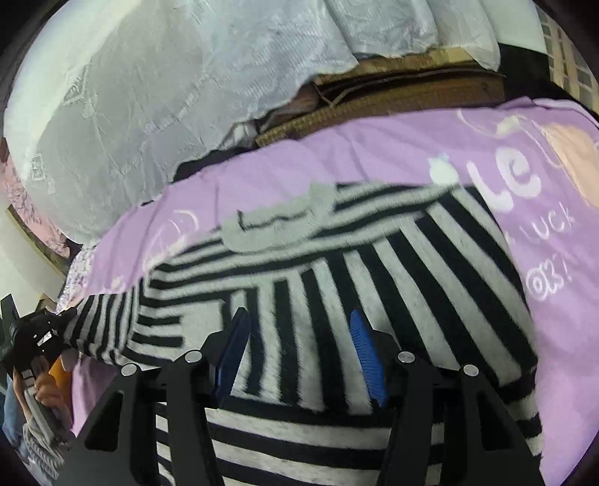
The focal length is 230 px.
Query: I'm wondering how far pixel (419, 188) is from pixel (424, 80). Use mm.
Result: It's about 426 mm.
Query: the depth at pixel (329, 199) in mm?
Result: Close to 243 mm.
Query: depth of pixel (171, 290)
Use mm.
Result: Roughly 275 mm from the viewpoint.
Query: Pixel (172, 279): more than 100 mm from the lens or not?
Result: yes
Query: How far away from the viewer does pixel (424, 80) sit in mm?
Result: The depth is 369 mm.
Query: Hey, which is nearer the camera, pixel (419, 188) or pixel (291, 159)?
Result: Pixel (419, 188) is nearer.
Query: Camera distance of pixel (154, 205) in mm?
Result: 512 mm.
